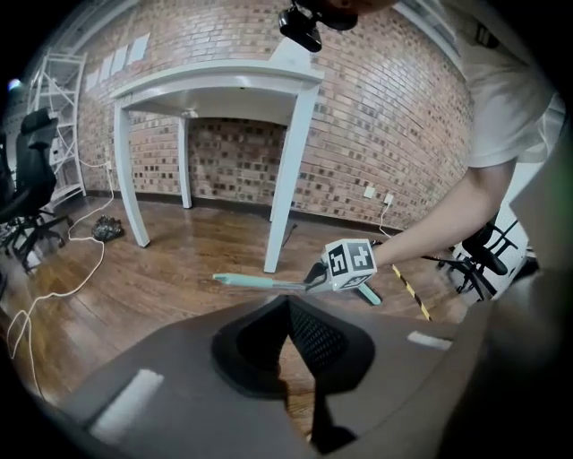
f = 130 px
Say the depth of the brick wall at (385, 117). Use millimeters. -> 736 millimeters.
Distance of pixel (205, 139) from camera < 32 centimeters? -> No
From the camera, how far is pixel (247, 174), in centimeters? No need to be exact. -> Depth: 93 centimeters.
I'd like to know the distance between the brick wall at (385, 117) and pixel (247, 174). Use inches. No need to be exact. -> Just about 46 inches.
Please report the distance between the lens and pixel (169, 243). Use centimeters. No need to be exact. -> Somewhere near 62 centimeters.
